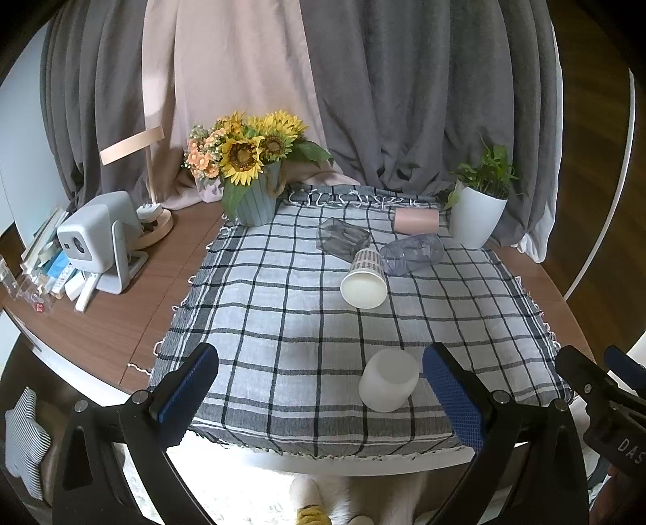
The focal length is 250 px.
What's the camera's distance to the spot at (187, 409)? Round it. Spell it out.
three inches
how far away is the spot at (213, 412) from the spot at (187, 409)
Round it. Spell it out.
ten inches
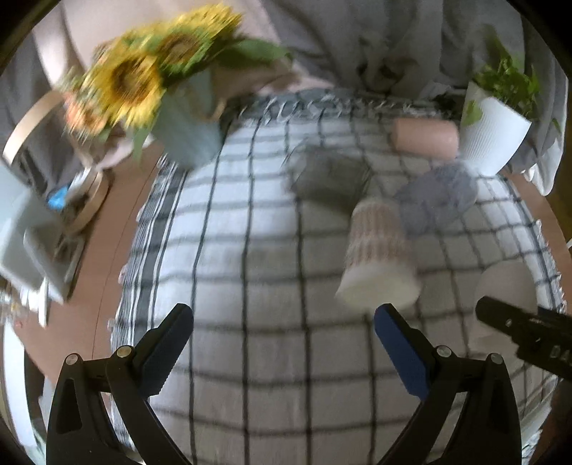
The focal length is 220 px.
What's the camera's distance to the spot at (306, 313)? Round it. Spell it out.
eight inches
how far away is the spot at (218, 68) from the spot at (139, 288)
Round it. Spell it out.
sixteen inches
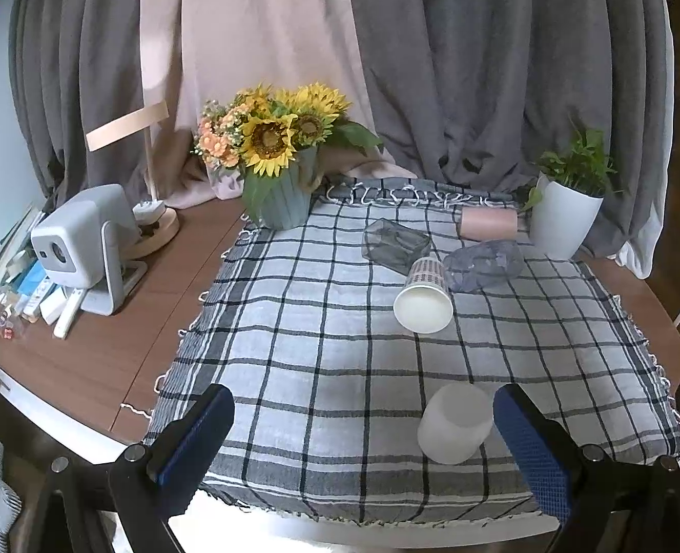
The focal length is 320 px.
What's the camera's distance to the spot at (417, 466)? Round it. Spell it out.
ten inches
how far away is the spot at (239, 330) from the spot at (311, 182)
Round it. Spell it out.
twelve inches
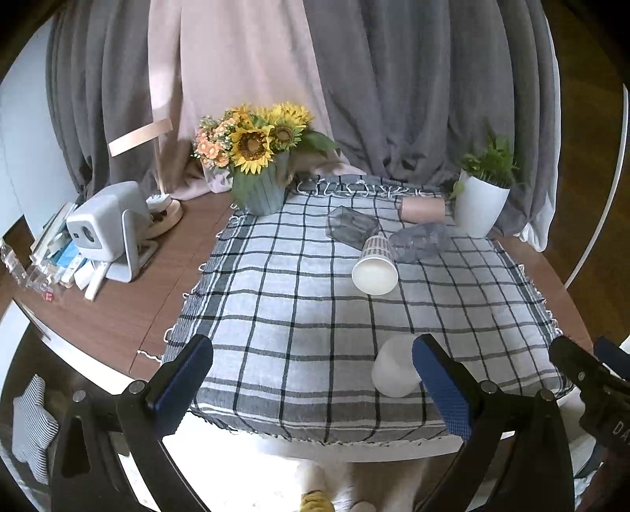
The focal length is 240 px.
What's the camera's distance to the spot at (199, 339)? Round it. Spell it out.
four inches
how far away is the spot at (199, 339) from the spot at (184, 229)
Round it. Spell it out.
twenty-three inches
